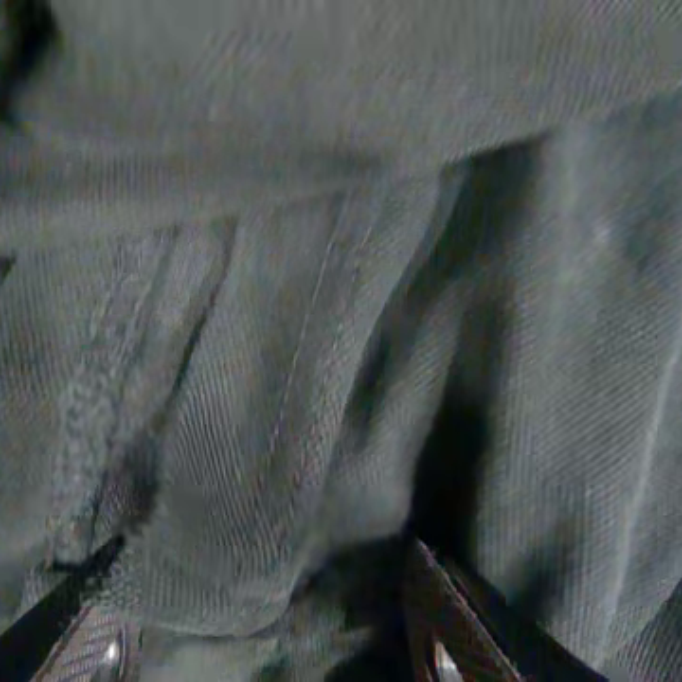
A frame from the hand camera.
Input: If the end effector should aim straight at the dark fabric at <313, 285>, what in-plane move is needed?
A. 0.1in to the right and 1.7in up B. 0.1in to the right and 1.7in down
Output: A
